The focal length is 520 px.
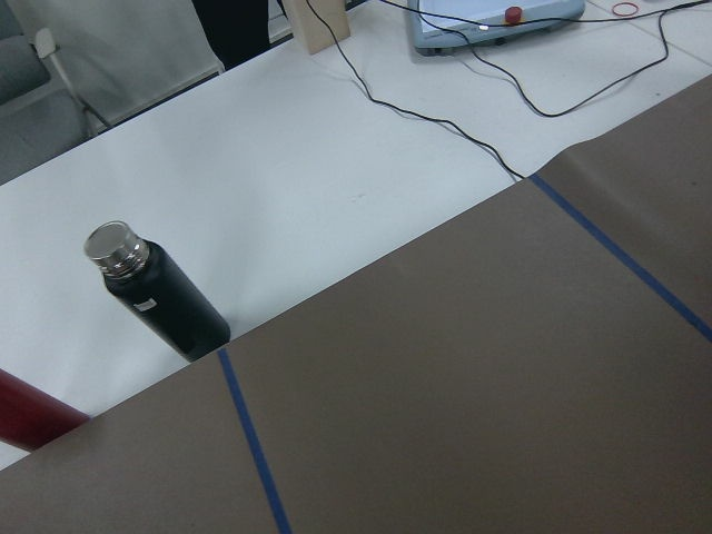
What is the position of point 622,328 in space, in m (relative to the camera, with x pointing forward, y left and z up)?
(0.476, -0.245, -0.054)

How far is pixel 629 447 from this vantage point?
42.1 cm

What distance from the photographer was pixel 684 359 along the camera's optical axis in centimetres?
44.9

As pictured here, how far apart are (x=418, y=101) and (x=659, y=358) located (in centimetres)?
58.4

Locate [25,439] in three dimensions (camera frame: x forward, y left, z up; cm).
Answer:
(57.3, 36.9, -18.9)

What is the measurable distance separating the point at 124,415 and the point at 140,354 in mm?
174

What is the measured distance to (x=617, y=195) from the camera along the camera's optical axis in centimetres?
55.8

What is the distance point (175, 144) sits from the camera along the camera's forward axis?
965 millimetres

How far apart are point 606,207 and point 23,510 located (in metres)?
0.672

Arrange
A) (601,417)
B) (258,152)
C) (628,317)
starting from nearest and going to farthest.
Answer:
(601,417), (628,317), (258,152)

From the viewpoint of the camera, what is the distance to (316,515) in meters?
0.446

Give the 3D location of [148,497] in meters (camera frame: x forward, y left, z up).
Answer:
(0.488, 0.197, -0.215)

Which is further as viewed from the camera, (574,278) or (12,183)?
(12,183)

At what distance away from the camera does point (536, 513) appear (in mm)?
410

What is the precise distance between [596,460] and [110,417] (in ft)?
1.547

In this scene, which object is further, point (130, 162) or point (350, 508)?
point (130, 162)

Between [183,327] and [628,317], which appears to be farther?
[183,327]

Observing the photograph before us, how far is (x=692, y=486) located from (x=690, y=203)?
0.287 meters

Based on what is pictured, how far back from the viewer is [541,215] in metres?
0.566

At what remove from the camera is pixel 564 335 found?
48.6 centimetres

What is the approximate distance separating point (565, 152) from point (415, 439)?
0.371 m

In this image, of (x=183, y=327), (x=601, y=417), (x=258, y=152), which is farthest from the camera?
(x=258, y=152)

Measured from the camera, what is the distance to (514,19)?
88.5cm
